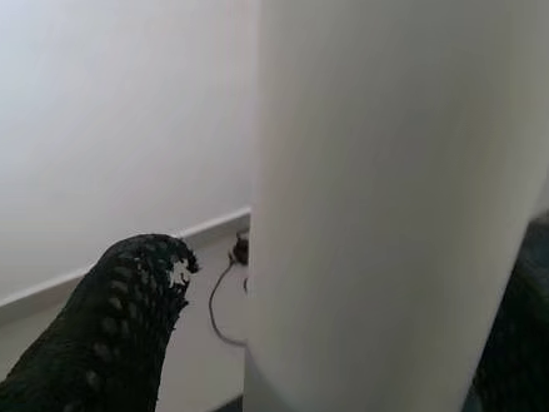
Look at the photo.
Query: What's the depth of point (455,117) in this frame? Roughly is fine.
Result: Looks like 6 cm.
Query: Point (368,72) — depth? Roughly is fine.
Result: Roughly 6 cm.
Query: Using depth, how far is point (368,72) from point (84,318)? Roughly is fine.
Result: My estimate is 5 cm.
Query: Between point (149,252) and the leg at (405,224), which is nearer the lens?
Result: Looks like the leg at (405,224).
Query: Work out how far point (84,318) is from the camera's viewpoint. Roughly is fine.
Result: About 7 cm from the camera.
Query: Point (389,395) is how far from the camera? Roughly is fine.
Result: 7 cm, roughly.
Query: Give me the depth of point (347,402). Roughly is fine.
Result: 7 cm from the camera.
Query: What depth does the camera see point (474,327) at? Roughly is fine.
Result: Depth: 7 cm.
